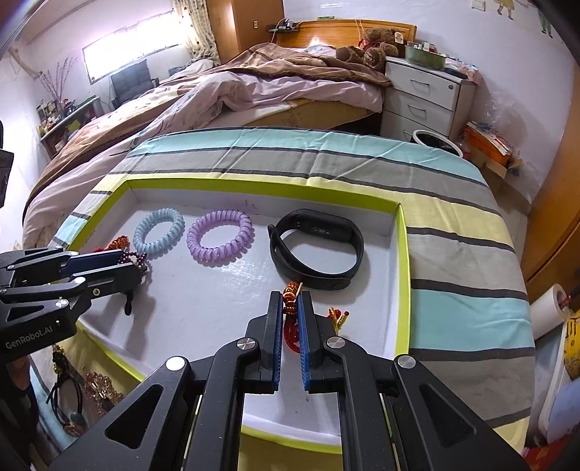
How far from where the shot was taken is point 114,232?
195 mm

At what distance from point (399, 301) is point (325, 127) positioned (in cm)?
97.1

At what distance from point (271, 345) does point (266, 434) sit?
0.142ft

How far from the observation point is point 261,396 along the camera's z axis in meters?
0.10

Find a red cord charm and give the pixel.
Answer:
(291,295)

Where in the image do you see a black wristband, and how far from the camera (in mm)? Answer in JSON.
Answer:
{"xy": [319, 249], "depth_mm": 161}

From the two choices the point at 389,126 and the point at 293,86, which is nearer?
the point at 293,86

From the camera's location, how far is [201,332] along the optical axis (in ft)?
0.41

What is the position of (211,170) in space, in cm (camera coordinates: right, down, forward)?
(-9.1, -7.7, 24.8)

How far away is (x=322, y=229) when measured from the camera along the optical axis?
6.24 inches

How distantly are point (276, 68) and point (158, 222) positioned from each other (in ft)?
3.05

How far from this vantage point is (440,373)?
0.309ft

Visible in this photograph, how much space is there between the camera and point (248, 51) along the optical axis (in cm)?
155.9

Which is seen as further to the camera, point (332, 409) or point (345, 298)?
point (345, 298)

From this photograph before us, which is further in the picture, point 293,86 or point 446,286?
point 293,86

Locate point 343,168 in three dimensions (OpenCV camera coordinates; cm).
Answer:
(5.6, -7.1, 22.8)

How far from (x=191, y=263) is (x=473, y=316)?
0.691 feet

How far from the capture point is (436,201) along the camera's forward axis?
187 mm

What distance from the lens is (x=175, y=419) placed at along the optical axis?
0.130 ft
